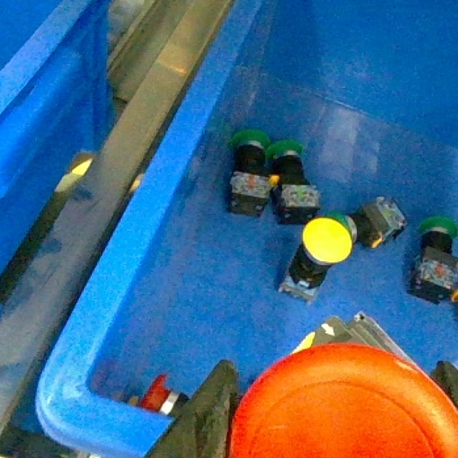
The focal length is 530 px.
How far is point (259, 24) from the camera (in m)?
0.407
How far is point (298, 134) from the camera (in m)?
0.550
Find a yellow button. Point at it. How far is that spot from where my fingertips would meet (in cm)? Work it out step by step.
Where the fingertips would meet: pixel (326, 377), depth ~ 10.2 cm
Yellow button: pixel (327, 242), depth ~ 40.5 cm
Forward = object depth - fingertip depth = 40.5 - 10.2 = 30.3 cm
Right of the fingertips ~ 2.7 cm
Down from the fingertips ~ -4.1 cm
Distance = sqrt(forward**2 + right**2 + down**2) = sqrt(30.3**2 + 2.7**2 + (-4.1)**2) = 30.7 cm
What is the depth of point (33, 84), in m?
0.294
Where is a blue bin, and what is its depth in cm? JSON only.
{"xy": [82, 385], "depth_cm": 18.7}
